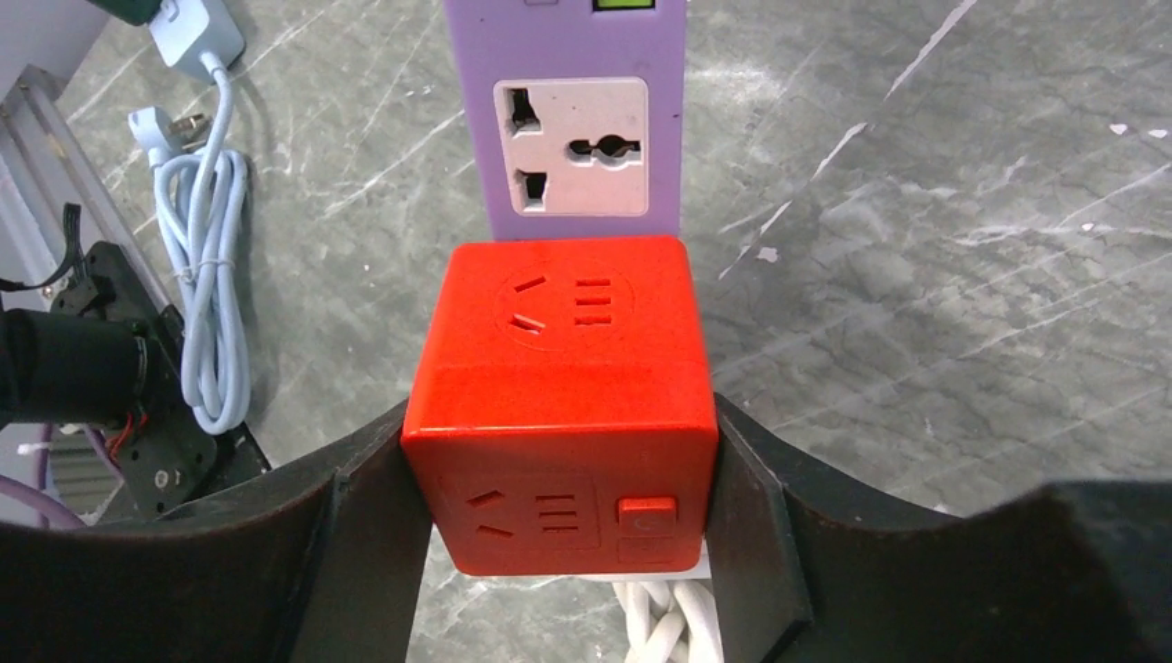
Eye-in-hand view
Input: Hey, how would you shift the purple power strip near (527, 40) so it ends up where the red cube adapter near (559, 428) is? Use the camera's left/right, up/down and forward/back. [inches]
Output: Right: 0.3 in / down: 3.0 in / back: 0.5 in
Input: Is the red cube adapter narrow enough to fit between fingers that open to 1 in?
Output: No
